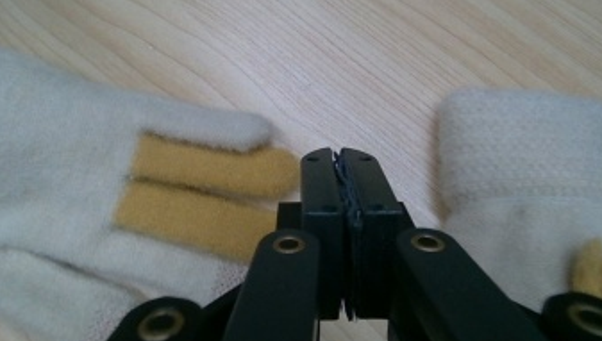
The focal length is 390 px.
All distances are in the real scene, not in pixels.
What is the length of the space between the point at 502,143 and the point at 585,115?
0.04m

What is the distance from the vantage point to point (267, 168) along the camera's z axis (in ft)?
0.49

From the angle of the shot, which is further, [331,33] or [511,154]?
[331,33]

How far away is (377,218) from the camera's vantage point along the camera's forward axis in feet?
0.25

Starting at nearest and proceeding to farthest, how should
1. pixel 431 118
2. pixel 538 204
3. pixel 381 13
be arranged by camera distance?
1. pixel 538 204
2. pixel 431 118
3. pixel 381 13

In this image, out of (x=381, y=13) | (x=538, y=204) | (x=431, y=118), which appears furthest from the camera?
(x=381, y=13)

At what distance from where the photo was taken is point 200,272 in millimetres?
135

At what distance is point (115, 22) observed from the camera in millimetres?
189

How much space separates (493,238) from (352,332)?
0.06 meters

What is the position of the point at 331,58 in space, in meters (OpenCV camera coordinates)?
(0.015, -0.054, 0.183)

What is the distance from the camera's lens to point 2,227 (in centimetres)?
14.5

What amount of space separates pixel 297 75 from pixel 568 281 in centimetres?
12.8

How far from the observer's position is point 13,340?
0.453 feet

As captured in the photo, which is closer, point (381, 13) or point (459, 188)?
point (459, 188)

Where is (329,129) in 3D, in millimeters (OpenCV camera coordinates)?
(13, -18, 169)

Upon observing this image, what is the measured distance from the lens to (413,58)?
18.4 centimetres

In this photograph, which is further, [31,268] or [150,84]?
[150,84]

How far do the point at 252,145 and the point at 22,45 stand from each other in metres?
0.13

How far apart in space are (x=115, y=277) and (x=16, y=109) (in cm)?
7.1

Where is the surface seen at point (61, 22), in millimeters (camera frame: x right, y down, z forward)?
(-119, -74, 188)

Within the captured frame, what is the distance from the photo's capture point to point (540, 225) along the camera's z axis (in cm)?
13.4

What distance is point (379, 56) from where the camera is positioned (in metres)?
0.18
